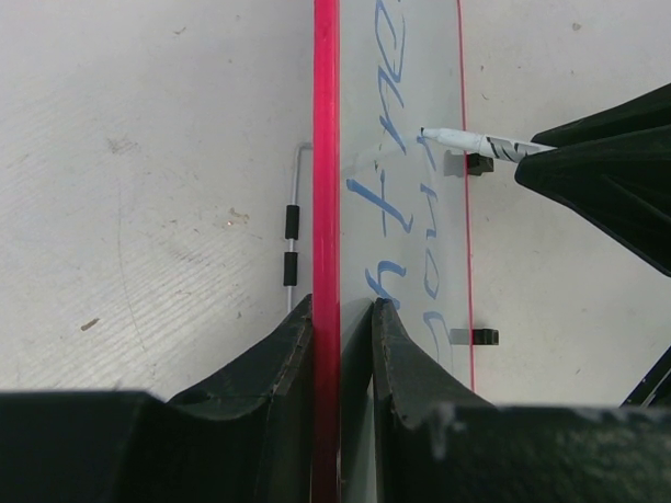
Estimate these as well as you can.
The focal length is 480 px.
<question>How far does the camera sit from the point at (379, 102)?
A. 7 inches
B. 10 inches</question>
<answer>A</answer>
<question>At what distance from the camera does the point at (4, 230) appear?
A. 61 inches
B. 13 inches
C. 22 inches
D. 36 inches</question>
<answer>B</answer>
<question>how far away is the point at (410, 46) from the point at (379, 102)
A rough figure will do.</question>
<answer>3 inches</answer>
